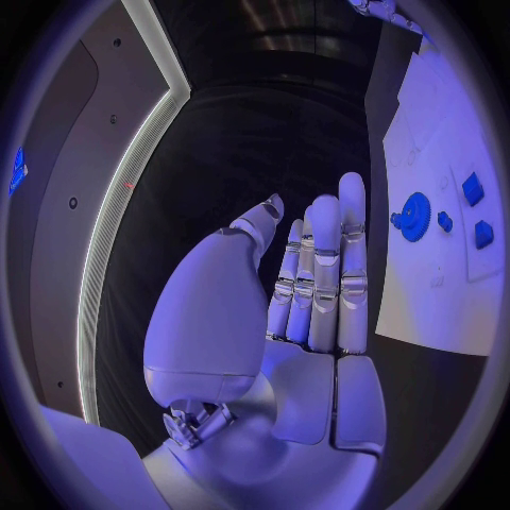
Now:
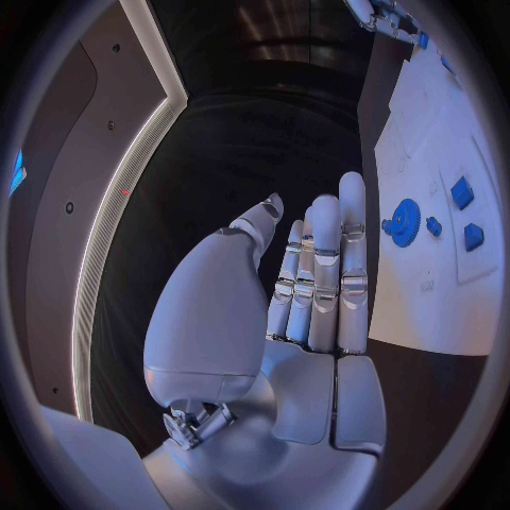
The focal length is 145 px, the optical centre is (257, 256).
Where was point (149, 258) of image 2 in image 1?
[153, 252]
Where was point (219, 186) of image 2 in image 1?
[223, 178]
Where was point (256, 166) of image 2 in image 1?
[261, 157]
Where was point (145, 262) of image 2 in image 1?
[148, 256]
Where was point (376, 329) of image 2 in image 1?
[384, 325]
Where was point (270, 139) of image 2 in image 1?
[274, 131]
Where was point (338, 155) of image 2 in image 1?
[344, 147]
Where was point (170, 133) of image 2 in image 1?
[173, 126]
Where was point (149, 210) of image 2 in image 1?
[152, 204]
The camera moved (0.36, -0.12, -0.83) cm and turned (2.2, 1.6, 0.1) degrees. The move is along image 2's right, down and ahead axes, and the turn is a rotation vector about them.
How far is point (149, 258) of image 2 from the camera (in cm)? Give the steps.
In image 1: (153, 252)
Lens distortion: too large to triangulate
Depth by eye: about 76.9 cm
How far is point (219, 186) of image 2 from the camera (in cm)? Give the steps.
In image 1: (223, 178)
Lens distortion: too large to triangulate
Depth by eye: about 78.5 cm
